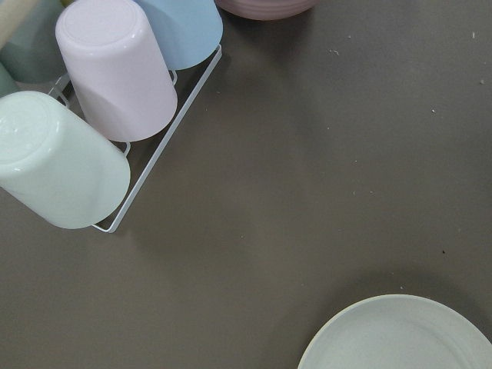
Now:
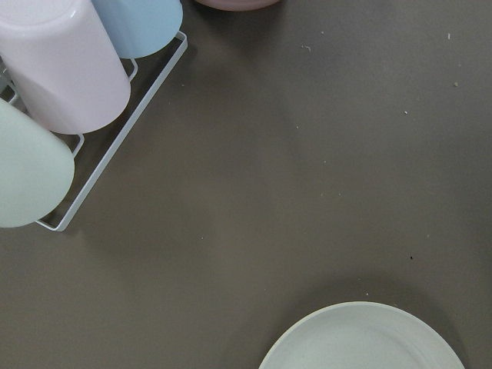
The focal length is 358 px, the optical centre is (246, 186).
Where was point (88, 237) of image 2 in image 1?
[136, 237]
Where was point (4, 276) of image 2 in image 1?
[61, 275]
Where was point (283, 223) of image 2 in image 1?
[318, 220]
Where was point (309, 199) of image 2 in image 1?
[342, 197]
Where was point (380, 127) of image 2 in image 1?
[408, 126]
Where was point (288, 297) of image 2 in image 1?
[326, 291]
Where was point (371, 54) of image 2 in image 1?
[398, 56]
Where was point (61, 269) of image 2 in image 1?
[112, 267]
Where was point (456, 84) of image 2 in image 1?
[482, 81]
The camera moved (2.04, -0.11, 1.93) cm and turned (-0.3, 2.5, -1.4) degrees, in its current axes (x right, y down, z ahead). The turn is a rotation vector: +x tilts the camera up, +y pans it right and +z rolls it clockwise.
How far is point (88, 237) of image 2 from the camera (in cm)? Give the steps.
Match in image 1: (136, 237)
Lens distortion: small
With the camera's turn undone = (136, 237) rotated by (0.3, -2.5, 1.4) degrees = (118, 233)
Disparity in x = 118 - 88 = 30 px
Pixels from centre = 118 - 246 = -128 px
Depth = (focal length * move right - pixels from centre * move ahead) / disparity = (358 * 2.04 - (-128) * 1.93) / 30 = (730.32 - (-247.04)) / 30 = 977.36 / 30 = 32.6 cm
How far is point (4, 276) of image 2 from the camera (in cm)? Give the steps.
Match in image 1: (61, 275)
Lens distortion: small
With the camera's turn undone = (61, 275) rotated by (0.3, -2.5, 1.4) degrees = (39, 270)
Disparity in x = 39 - 4 = 35 px
Pixels from centre = 39 - 246 = -207 px
Depth = (focal length * move right - pixels from centre * move ahead) / disparity = (358 * 2.04 - (-207) * 1.93) / 35 = (730.32 - (-399.51)) / 35 = 1129.83 / 35 = 32.3 cm
